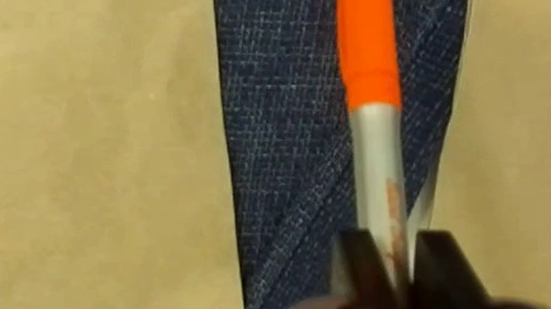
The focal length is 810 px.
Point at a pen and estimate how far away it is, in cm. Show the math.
Position in the image: (373, 83)
Edge pixels: (346, 99), (400, 94)
Size in pixels = √((400 − 346)² + (99 − 94)²) = 54 px
True size ≈ 1.2 cm
Distance from the camera = focal length × true size ÷ size in pixels = 810 × 1.2 ÷ 54 = 18.0 cm
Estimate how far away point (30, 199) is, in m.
0.32
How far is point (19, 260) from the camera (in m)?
0.33
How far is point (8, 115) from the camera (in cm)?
31.4
